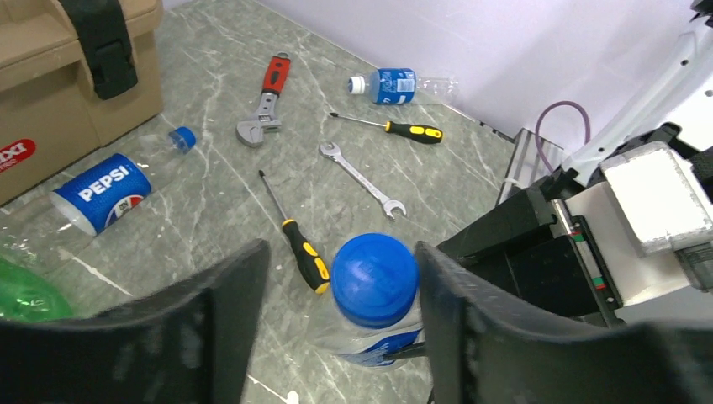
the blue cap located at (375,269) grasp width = 3 cm
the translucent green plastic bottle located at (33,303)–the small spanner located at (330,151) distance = 39 cm
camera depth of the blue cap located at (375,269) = 12 cm
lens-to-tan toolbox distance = 40 cm
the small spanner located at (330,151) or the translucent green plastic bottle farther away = the small spanner
